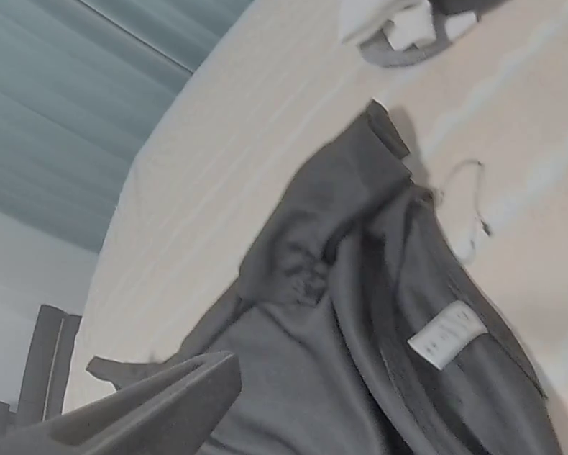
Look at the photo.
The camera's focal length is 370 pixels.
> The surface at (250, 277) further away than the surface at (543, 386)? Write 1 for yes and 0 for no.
1
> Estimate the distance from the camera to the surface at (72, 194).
~2226 millimetres.
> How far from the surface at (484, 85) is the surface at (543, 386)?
~174 millimetres.
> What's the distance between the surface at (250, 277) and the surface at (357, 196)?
~107 millimetres.
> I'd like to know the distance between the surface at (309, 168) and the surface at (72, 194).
~2379 millimetres.
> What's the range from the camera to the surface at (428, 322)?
~169 millimetres.
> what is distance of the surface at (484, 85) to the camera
~196 millimetres.
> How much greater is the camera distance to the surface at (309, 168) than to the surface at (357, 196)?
~34 millimetres.
